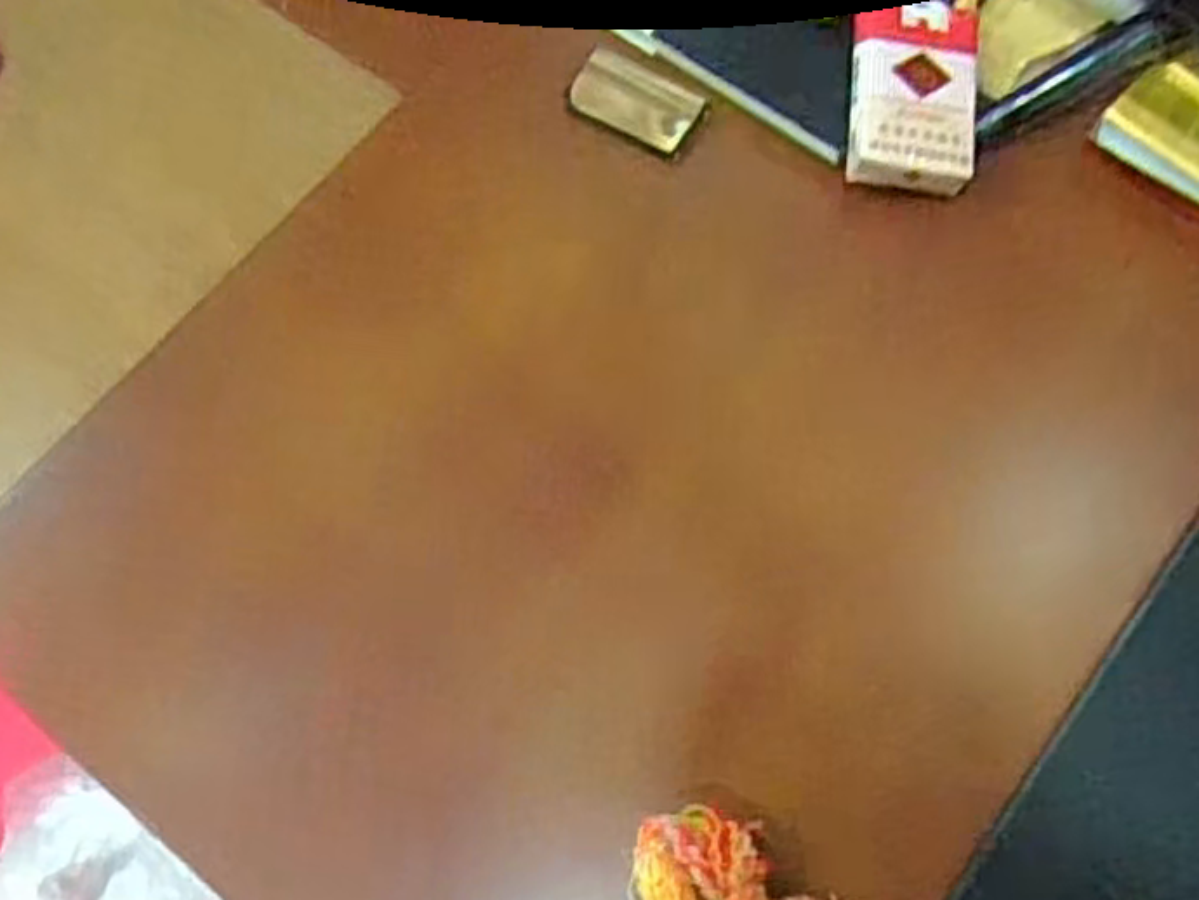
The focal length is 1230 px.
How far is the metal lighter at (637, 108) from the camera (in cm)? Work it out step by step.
Edges: (577, 71), (693, 129)
Real span ≈ 6.2 cm
Apparent span = √((693 − 577)² + (129 − 71)²) = 130 px
Distance = focal length × real span / apparent span = 1230 × 6.2 / 130 = 58.7 cm
